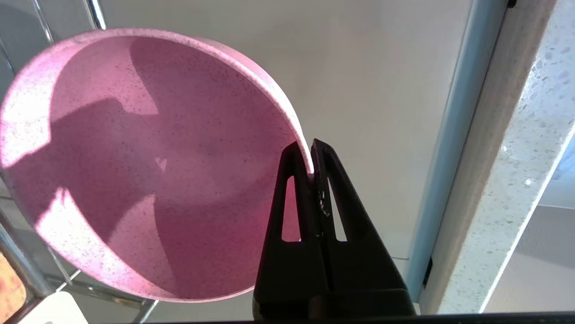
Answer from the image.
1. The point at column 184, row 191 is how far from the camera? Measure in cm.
About 19.0 cm.
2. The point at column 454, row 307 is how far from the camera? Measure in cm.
About 30.4 cm.
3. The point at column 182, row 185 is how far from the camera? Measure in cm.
About 18.9 cm.
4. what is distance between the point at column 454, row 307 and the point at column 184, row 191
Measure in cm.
My estimate is 29.9 cm.
